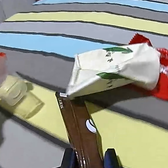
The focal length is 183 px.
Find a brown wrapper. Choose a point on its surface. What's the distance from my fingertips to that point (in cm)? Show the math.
Where the fingertips would meet: pixel (89, 159), depth: about 12.9 cm
Brown wrapper: pixel (79, 128), depth: about 13.2 cm
Ahead = object depth - fingertip depth = 13.2 - 12.9 = 0.3 cm
Right of the fingertips: about -0.7 cm
Down from the fingertips: about -2.2 cm
Distance = sqrt(ahead^2 + right^2 + down^2) = sqrt(0.3^2 + (-0.7)^2 + (-2.2)^2) = 2.3 cm
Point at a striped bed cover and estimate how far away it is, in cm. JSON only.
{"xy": [162, 147], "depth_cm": 13.1}
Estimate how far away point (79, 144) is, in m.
0.124
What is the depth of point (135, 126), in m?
0.148
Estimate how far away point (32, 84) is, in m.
0.208
